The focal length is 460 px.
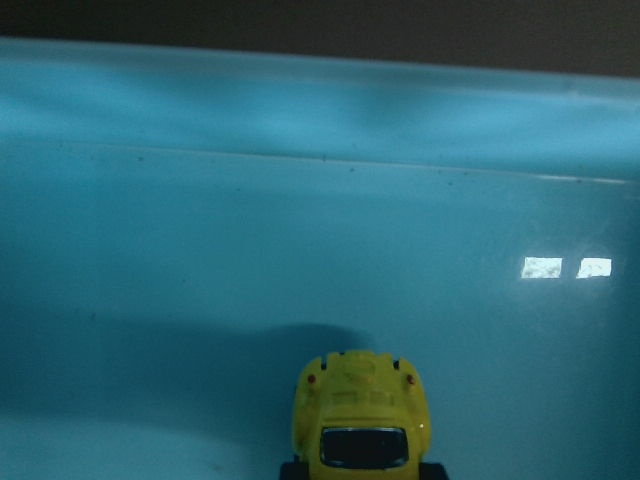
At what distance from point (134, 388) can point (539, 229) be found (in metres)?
0.172

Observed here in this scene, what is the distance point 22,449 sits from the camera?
0.623 ft

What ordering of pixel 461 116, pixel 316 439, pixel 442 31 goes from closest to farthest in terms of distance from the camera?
pixel 461 116 < pixel 316 439 < pixel 442 31

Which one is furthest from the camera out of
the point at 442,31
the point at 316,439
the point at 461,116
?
the point at 442,31

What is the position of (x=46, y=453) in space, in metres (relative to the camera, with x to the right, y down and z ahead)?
(-0.113, 0.089, 0.190)

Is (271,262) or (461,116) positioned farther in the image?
(271,262)

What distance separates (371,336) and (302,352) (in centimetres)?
2.8

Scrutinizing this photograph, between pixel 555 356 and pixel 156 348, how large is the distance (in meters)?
0.159

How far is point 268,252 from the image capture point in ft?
0.591

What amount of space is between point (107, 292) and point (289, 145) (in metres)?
0.093

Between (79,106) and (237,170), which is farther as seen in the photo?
(237,170)

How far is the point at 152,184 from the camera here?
177 mm

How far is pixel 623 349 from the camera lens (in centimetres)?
18.3

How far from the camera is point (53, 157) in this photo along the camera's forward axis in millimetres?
176

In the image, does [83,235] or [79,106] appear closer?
[79,106]

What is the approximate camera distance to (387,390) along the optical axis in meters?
0.140

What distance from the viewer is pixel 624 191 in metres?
0.176

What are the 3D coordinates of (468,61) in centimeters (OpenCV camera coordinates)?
(5.5, -6.6, 17.2)

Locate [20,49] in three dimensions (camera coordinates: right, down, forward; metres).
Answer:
(-0.059, -0.037, 0.090)

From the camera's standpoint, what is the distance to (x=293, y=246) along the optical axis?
0.180 m

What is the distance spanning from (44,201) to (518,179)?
0.597 feet

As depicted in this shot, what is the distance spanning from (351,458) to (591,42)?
168 mm

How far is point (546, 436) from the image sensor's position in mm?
188
